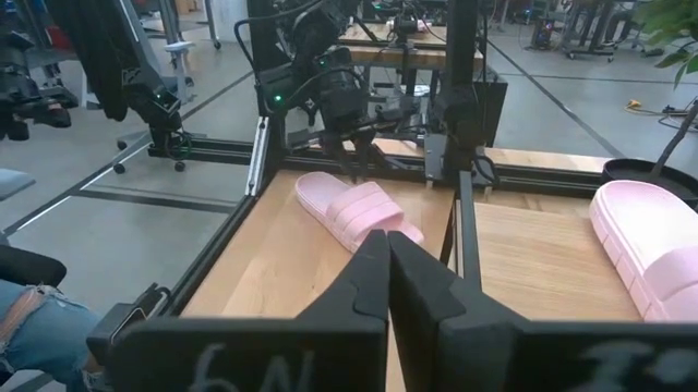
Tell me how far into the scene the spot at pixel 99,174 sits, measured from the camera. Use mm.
2319 mm
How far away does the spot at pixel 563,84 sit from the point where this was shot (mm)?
4306 mm
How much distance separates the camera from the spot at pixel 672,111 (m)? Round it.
3.40 m
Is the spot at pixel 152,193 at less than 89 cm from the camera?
No
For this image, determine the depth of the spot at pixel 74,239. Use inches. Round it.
69 in
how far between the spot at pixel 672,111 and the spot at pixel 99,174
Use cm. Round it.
496 cm
